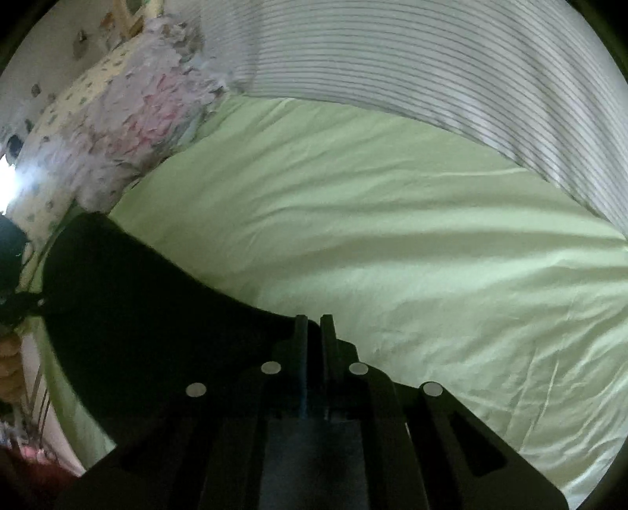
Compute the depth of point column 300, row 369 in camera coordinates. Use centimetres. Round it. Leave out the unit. 8
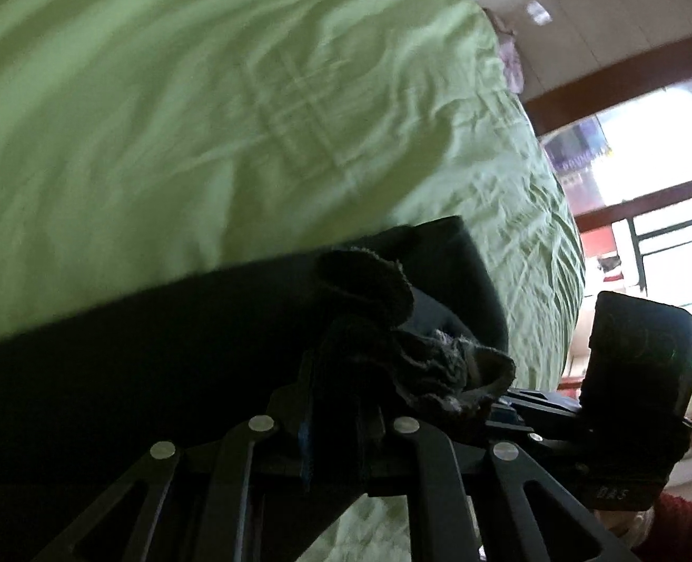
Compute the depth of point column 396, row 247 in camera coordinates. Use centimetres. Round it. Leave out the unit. 20
